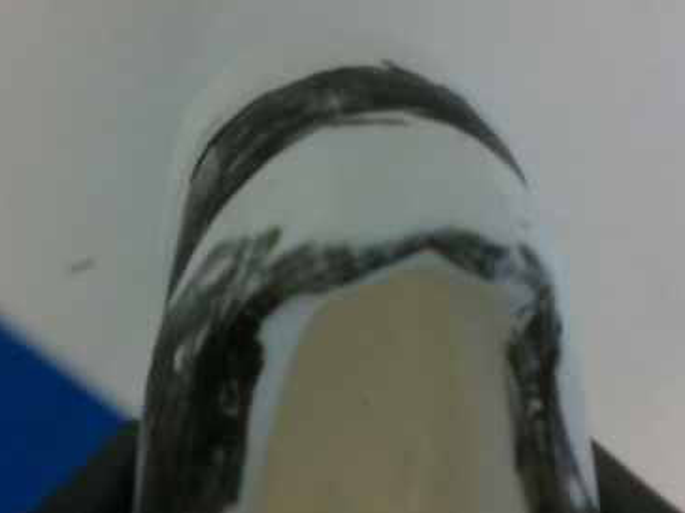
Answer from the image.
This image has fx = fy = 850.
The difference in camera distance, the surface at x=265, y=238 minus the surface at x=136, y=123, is -0.126 m.
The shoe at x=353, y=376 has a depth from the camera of 0.084 m.
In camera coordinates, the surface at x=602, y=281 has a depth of 0.209 m.
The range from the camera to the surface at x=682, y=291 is 0.210 m.
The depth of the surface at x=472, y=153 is 0.191 m.
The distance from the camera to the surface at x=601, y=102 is 0.199 m.
